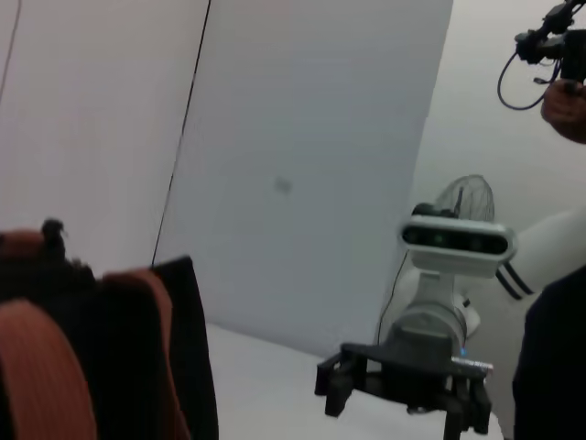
How far back from the lens is the surface at 558,168?
=> Roughly 235.1 centimetres.
Range to the surface at 221,147?
=> Roughly 95.9 centimetres.
For this image, determine the depth of the surface at 276,368.
=> Roughly 82.4 centimetres.
